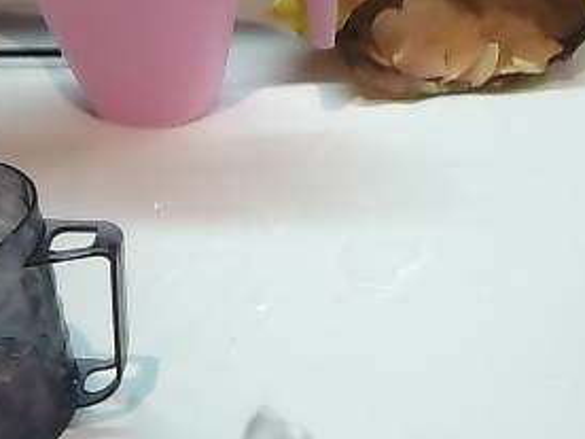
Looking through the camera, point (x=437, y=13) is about 0.606m away.
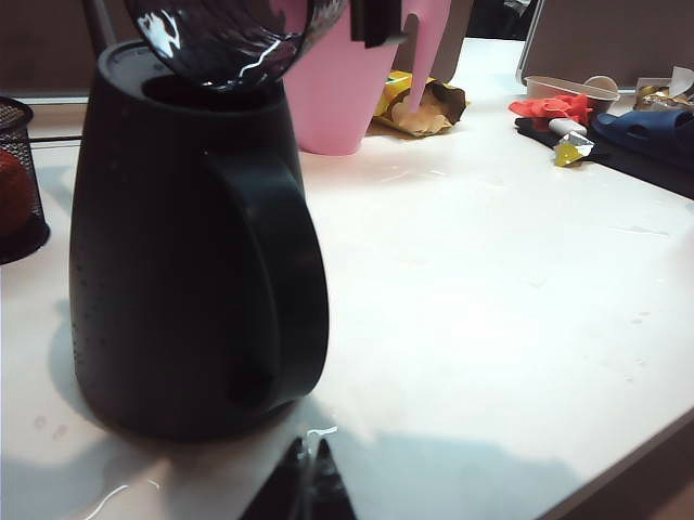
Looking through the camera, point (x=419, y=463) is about 0.260m away.
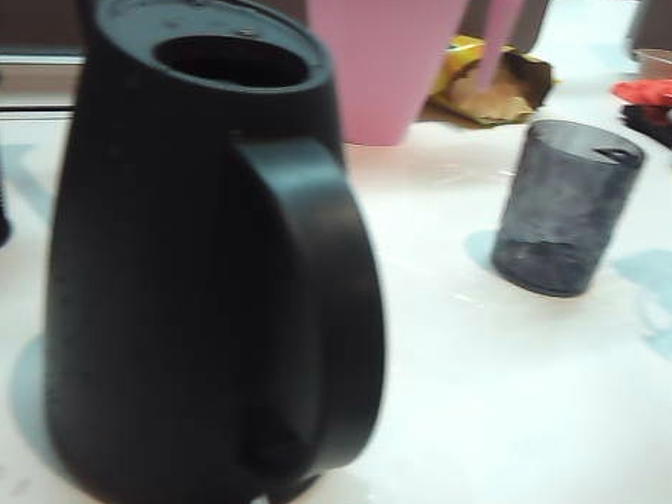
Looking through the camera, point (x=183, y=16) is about 0.231m away.
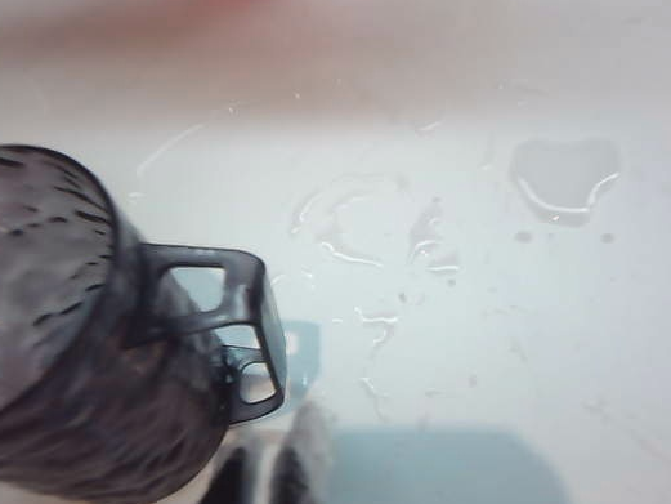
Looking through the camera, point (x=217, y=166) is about 0.268m away.
